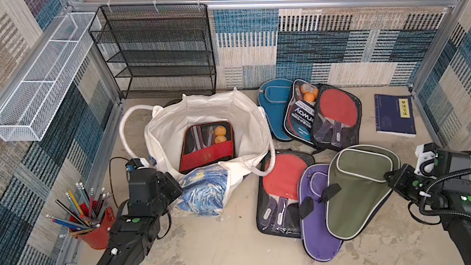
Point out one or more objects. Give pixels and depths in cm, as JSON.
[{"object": "dark blue notebook", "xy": [395, 114], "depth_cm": 113.8}, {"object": "black wire shelf rack", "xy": [159, 49], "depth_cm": 111.1}]
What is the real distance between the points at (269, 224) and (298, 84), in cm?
52.2
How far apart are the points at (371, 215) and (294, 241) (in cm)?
22.5
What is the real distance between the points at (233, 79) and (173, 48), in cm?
25.4
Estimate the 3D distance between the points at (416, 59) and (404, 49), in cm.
7.6
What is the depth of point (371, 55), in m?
1.158
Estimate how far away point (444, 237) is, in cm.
87.1
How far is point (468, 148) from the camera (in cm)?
97.9
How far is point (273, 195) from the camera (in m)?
0.919
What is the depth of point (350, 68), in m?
1.204
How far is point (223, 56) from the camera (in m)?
1.150
